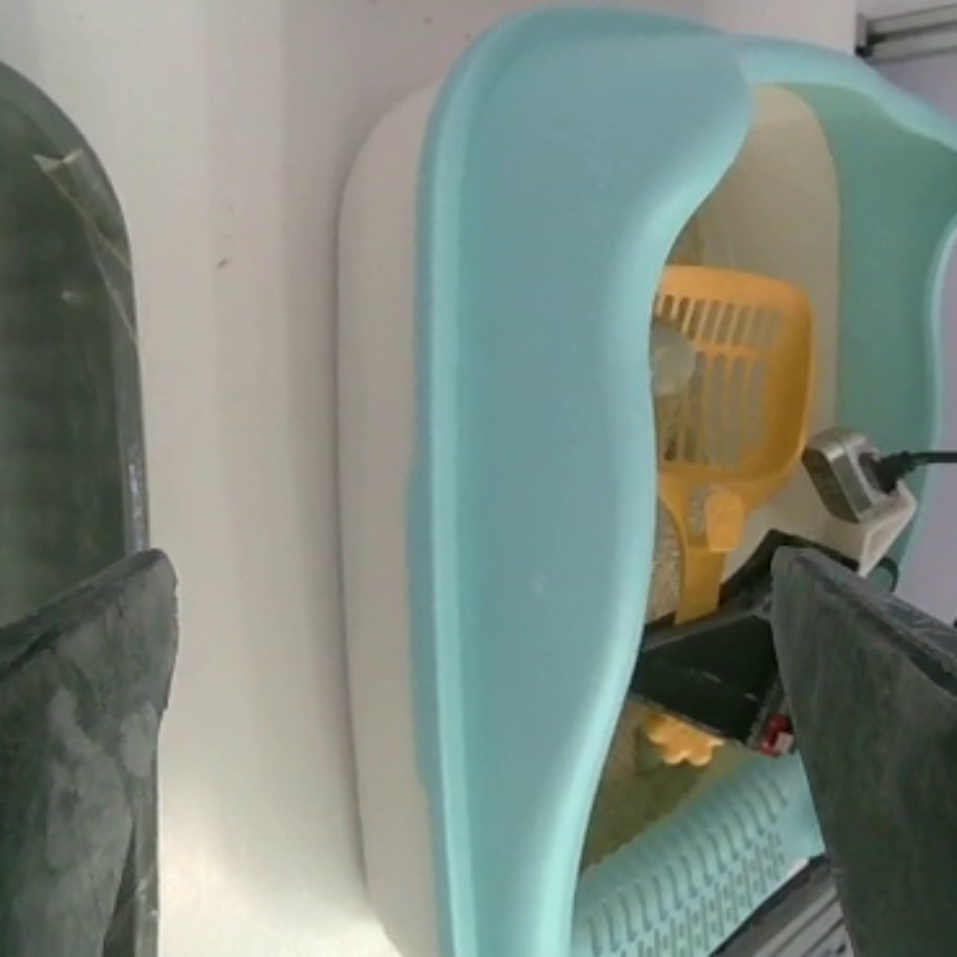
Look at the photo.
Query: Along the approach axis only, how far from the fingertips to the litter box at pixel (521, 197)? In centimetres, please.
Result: 20.3 cm.
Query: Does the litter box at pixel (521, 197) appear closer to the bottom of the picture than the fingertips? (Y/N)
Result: N.
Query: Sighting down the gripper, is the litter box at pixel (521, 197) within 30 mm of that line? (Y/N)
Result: N.
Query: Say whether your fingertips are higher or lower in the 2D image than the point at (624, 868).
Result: Higher.
